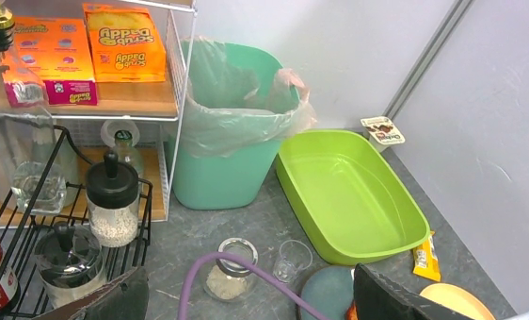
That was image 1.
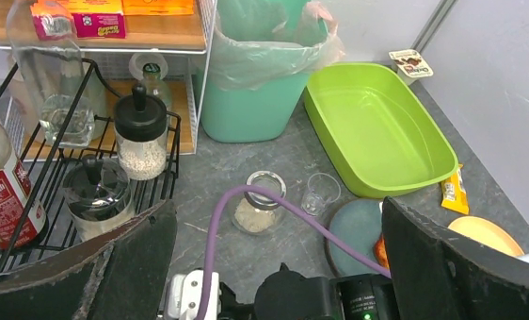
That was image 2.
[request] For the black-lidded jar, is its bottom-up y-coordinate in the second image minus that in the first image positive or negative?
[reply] Positive
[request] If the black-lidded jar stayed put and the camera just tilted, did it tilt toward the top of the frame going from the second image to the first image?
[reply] Yes
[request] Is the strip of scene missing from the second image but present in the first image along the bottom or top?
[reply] Top
